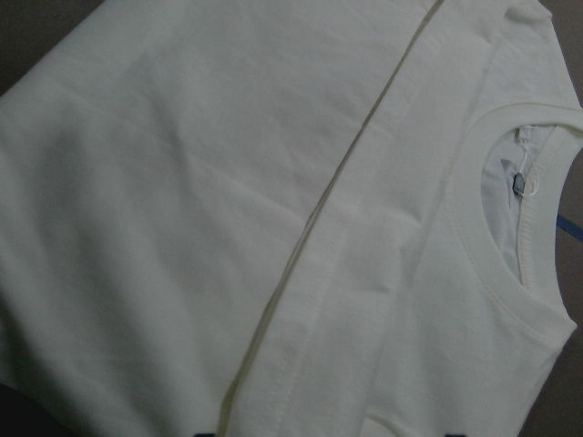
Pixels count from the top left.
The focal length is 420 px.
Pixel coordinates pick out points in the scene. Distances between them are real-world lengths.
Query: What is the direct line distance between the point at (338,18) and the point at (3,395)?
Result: 0.310 meters.
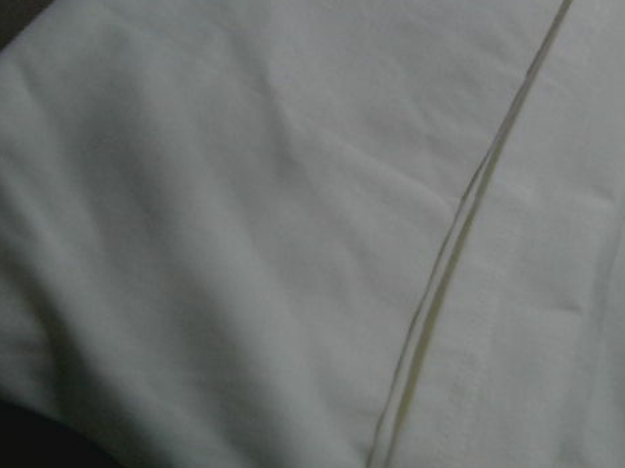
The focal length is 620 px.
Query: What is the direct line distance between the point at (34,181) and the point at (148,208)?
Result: 0.039 meters.
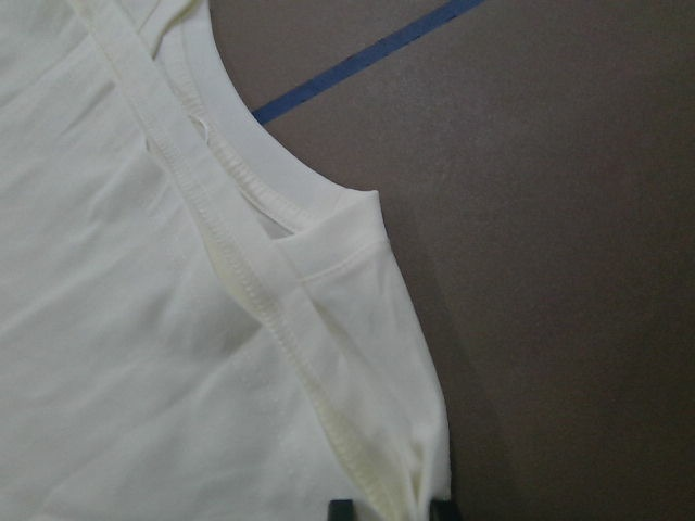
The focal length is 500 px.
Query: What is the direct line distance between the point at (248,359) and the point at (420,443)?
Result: 0.071 meters.
